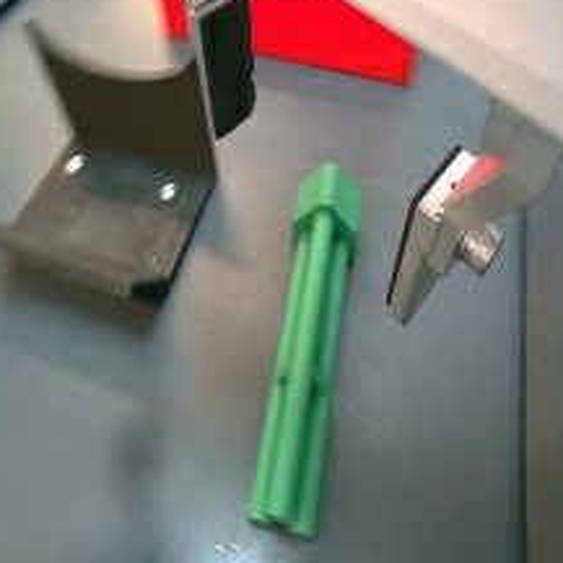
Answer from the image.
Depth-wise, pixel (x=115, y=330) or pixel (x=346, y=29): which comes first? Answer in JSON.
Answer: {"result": "pixel (x=115, y=330)"}
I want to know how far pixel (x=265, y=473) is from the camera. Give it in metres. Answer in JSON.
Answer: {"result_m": 0.189}
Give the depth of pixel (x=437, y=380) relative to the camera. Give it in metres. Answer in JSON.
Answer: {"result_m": 0.218}
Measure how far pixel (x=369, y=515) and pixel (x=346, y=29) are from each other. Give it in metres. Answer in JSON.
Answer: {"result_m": 0.268}
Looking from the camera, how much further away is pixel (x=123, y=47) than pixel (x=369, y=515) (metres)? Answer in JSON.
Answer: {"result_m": 0.186}
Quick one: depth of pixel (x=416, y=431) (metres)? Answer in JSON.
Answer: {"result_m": 0.207}
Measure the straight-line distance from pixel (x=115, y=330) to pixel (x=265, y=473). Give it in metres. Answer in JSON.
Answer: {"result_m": 0.115}
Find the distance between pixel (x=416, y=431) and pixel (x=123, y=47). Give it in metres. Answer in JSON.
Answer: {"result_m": 0.354}
